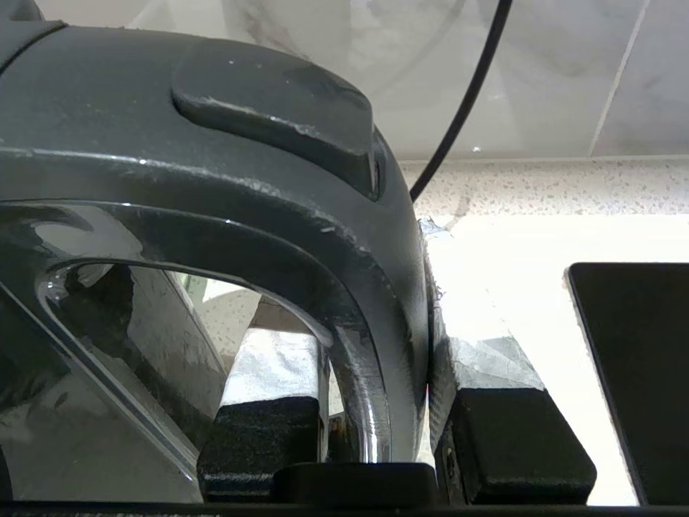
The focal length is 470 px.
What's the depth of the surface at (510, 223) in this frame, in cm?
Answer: 36.2 cm
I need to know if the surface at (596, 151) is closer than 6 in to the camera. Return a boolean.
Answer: false
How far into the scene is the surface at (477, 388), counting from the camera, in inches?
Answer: 3.1 in
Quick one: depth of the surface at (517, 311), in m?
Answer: 0.312 m
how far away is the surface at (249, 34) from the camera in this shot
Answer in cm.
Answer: 29.7 cm
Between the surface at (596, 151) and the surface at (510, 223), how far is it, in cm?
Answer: 7.6 cm
